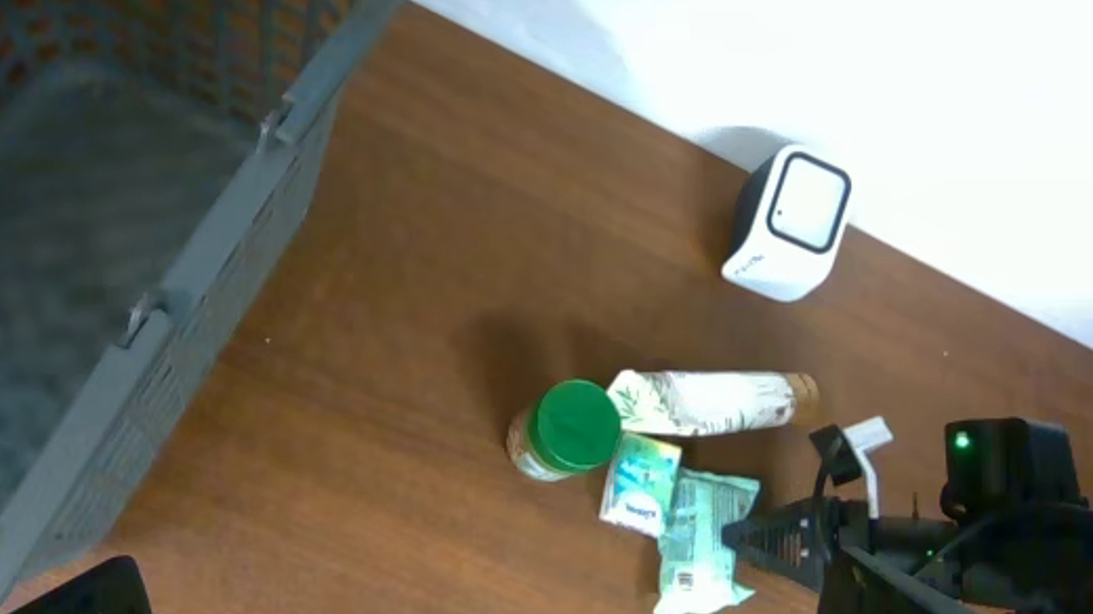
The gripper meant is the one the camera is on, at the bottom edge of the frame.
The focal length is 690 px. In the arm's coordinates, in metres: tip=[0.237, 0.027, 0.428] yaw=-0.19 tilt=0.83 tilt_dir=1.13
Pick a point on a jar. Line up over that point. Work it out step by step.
Jar: pixel (564, 432)
Going straight down, the gripper lands at: (326, 589)
Gap right in the picture ≈ 0.157 m
Gap up in the picture ≈ 0.112 m
Picture right, in the arm's axes = (cos(yaw), sin(yaw)) = (cos(-0.19), sin(-0.19)) = (0.982, -0.189)
Picture up, in the arm's axes = (-sin(yaw), cos(yaw)) = (0.189, 0.982)
Move = gap right × picture right + gap up × picture up = 0.157 × (0.982, -0.189) + 0.112 × (0.189, 0.982) = (0.175, 0.080) m
New position = tip + move = (0.237, 0.027) + (0.175, 0.080) = (0.412, 0.107) m
Distance to move = √(0.175² + 0.080²) = 0.192 m
Already lined up (within 0.02 m)? 0.192 ≥ 0.02, so no
